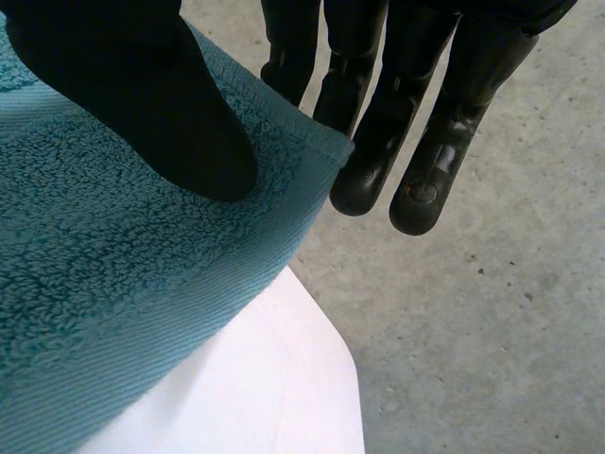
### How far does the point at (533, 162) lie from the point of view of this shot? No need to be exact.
about 48 cm

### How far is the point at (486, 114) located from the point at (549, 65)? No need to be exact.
about 9 cm

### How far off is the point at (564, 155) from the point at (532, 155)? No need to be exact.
about 4 cm

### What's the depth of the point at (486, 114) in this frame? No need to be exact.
about 47 cm

